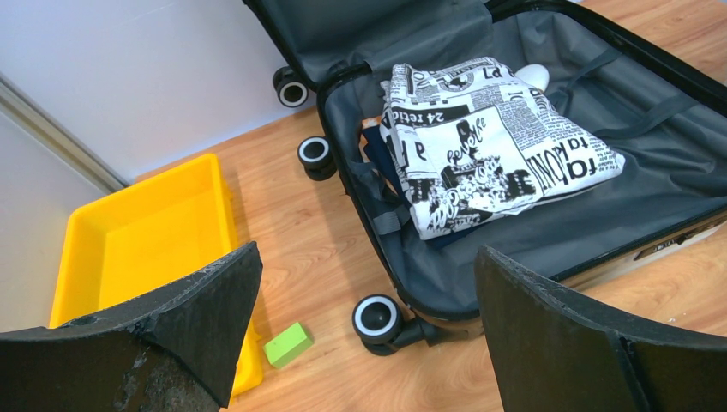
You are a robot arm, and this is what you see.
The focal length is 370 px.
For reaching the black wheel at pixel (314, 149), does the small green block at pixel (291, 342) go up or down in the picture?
up
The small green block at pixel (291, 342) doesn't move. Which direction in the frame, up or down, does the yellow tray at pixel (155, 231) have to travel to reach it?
down
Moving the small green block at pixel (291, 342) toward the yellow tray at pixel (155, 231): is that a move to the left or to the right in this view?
left
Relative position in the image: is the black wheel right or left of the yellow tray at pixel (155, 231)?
right
